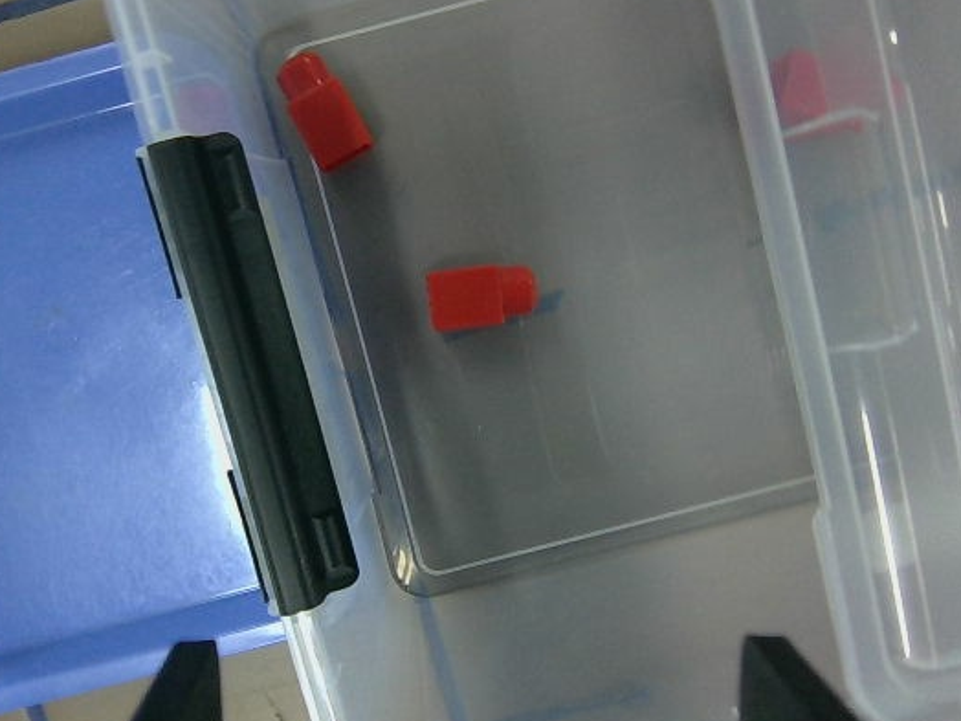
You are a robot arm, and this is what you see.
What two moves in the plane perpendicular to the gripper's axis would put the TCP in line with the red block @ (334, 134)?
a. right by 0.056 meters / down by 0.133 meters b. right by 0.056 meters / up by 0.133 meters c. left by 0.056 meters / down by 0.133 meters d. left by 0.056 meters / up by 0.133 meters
d.

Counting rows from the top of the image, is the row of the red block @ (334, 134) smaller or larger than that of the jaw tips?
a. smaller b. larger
a.

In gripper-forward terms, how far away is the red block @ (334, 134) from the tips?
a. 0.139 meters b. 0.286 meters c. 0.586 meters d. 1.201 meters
b.

